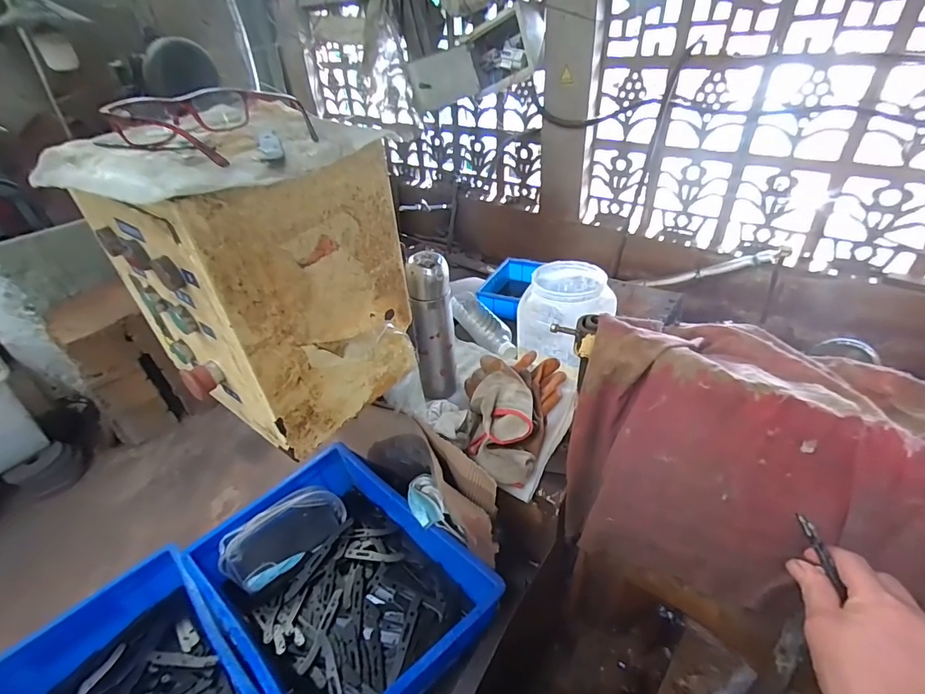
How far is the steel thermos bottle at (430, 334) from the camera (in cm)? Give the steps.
Edge pixels: (426, 249), (440, 399)
Physical size ≈ 23.0 cm
Size in the image = √((440 - 426)² + (399 - 249)²) = 151 px
Focal length ≈ 450 px
Distance = focal length × physical size / size in the image = 450 × 23.0 / 151 = 68.5 cm
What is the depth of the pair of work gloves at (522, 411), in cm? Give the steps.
Edge pixels: (526, 353), (525, 483)
Physical size ≈ 18.7 cm
Size in the image = √((526 - 525)² + (483 - 353)²) = 130 px
Distance = focal length × physical size / size in the image = 450 × 18.7 / 130 = 64.7 cm
